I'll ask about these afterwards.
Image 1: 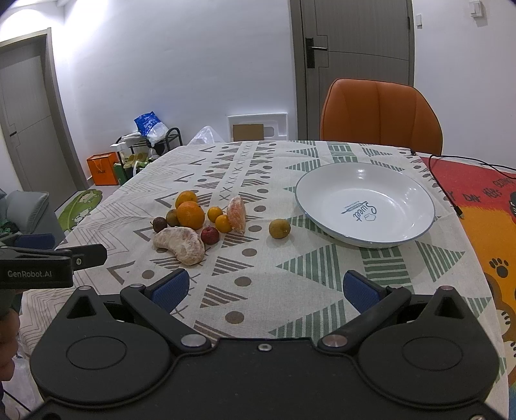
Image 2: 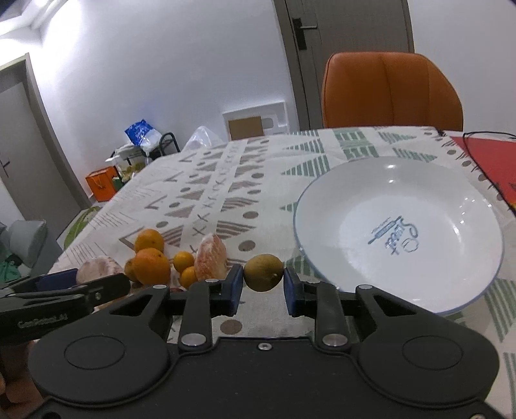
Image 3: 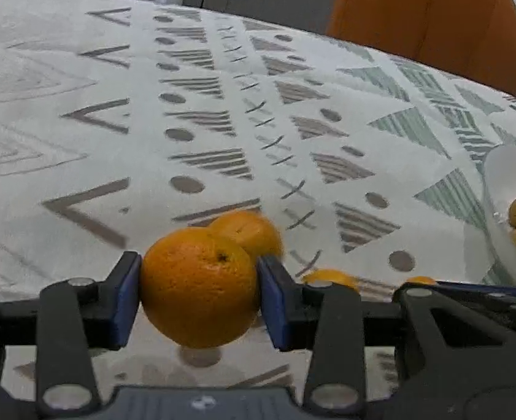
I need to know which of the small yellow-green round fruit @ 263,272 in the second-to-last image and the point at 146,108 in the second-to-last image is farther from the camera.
It's the point at 146,108 in the second-to-last image.

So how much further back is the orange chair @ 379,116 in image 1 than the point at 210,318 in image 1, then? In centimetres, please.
53.4 cm more distance.

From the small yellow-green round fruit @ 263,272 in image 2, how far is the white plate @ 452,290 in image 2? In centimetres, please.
I'd say 14.8 cm.

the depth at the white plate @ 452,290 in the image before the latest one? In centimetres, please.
Roughly 13.8 cm from the viewpoint.

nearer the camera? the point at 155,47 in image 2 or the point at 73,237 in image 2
The point at 155,47 in image 2, it seems.

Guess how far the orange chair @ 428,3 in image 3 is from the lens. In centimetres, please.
Around 73.7 cm.

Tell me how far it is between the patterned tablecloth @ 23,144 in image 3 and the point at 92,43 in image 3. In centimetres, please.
I get 14.2 cm.

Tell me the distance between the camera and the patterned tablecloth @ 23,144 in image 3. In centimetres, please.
The camera is 22.9 cm from the patterned tablecloth @ 23,144 in image 3.

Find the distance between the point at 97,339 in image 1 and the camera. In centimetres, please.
Estimated at 4.7 cm.

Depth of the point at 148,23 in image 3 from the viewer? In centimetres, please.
38.5 cm from the camera.

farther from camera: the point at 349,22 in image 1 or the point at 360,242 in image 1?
The point at 349,22 in image 1 is the farther one.

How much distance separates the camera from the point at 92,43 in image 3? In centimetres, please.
33.2 cm.

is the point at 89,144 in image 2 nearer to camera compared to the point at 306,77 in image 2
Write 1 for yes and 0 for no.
0

